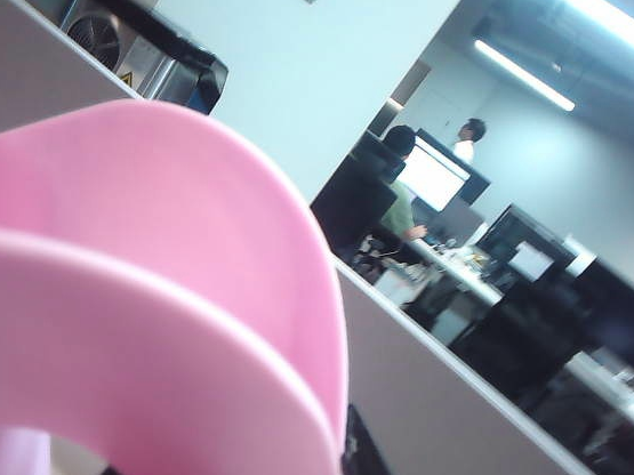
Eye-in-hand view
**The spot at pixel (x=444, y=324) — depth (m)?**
2.946 metres

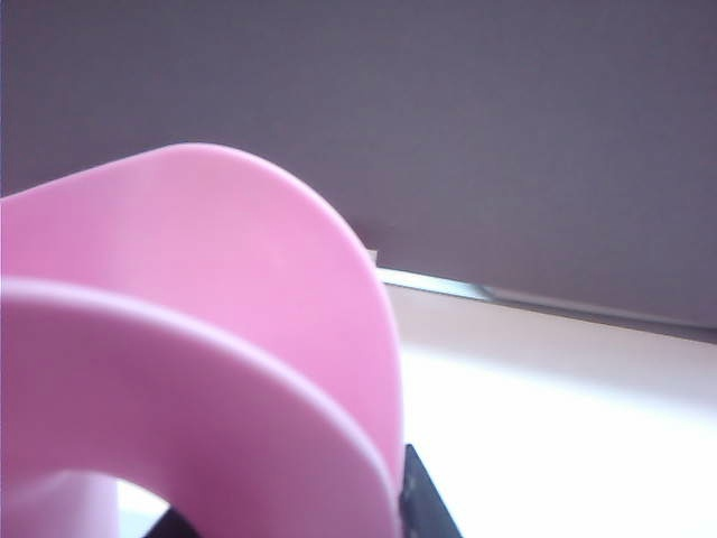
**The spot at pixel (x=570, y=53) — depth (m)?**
0.374 metres

